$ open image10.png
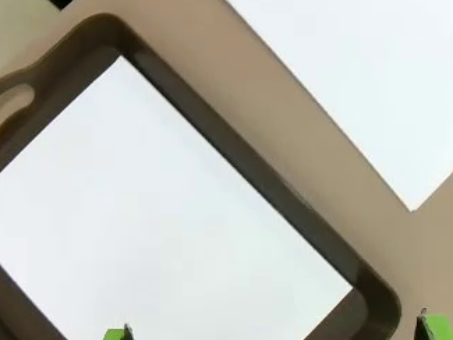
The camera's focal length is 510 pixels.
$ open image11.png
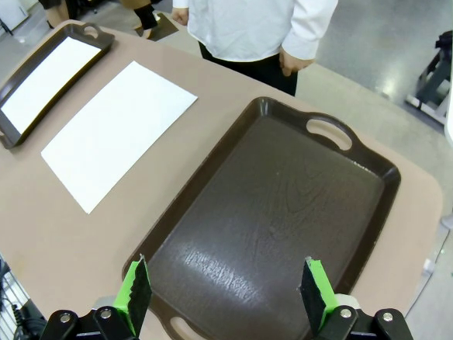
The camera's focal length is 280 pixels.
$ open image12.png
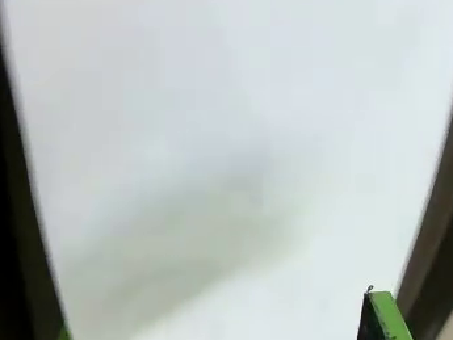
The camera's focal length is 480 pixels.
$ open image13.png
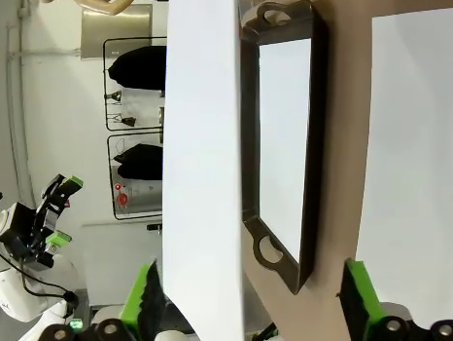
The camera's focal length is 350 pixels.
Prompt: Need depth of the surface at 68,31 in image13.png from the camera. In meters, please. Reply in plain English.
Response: 3.517m, roughly.

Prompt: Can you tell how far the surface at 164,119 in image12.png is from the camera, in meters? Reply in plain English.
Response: 0.167m.

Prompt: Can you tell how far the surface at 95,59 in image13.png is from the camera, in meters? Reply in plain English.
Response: 3.643m from the camera.

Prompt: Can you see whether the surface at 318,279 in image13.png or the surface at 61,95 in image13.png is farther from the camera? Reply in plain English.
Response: The surface at 61,95 in image13.png sits farther back.

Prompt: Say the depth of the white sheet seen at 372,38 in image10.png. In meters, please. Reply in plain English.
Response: I'd estimate 0.467m.

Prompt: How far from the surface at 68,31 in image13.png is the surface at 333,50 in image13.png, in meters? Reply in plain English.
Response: ~3.963m

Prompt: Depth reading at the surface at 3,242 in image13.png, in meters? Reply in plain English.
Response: Looks like 0.477m.

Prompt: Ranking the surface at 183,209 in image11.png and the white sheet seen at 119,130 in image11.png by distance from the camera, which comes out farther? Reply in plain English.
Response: The white sheet seen at 119,130 in image11.png is further away.

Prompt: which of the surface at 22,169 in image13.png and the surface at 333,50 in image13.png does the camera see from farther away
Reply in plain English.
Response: The surface at 22,169 in image13.png.

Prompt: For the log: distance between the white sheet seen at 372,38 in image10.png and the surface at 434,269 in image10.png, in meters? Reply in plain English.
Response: That's roughly 0.231m.

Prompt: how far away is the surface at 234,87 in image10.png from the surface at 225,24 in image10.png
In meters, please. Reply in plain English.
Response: Somewhere around 0.063m.

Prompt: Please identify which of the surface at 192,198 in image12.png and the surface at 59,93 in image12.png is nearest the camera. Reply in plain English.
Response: The surface at 59,93 in image12.png is nearer.

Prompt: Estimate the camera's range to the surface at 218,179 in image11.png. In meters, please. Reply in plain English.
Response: The depth is 0.445m.

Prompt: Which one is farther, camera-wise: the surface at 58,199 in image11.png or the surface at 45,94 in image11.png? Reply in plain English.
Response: The surface at 45,94 in image11.png lies farther out.

